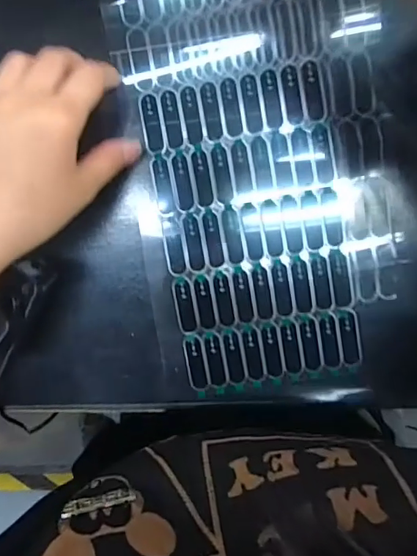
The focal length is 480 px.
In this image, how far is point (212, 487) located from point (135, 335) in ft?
0.398

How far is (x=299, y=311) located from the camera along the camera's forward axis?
13.36 inches

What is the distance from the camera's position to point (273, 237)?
0.328 meters

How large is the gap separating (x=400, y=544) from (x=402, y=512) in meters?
0.013

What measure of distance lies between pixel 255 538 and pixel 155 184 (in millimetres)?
210

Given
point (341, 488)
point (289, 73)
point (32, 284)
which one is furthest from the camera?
point (289, 73)

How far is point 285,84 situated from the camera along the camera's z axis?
31.6cm

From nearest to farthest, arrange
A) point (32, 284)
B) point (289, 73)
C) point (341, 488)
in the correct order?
point (341, 488)
point (32, 284)
point (289, 73)

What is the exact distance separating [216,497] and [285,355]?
0.124m

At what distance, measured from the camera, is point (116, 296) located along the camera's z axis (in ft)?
1.089

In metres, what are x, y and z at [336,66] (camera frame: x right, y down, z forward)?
(0.080, -0.137, 0.317)

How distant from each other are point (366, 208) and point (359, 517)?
0.195 m

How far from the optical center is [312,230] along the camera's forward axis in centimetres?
32.9

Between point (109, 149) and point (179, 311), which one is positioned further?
point (179, 311)

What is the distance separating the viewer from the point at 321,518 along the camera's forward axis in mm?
215

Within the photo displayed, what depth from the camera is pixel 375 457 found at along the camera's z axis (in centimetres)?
24.0

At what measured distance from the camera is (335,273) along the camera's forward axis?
13.25 inches

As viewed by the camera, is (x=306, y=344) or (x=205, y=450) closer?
(x=205, y=450)

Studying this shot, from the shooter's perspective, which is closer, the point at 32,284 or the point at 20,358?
the point at 32,284

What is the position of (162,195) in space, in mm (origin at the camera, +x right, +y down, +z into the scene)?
(-32, -56, 320)

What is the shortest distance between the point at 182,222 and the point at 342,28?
0.160m

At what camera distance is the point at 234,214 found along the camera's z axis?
1.065 feet

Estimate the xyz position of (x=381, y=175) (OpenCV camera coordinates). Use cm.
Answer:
(11.1, -6.8, 33.0)
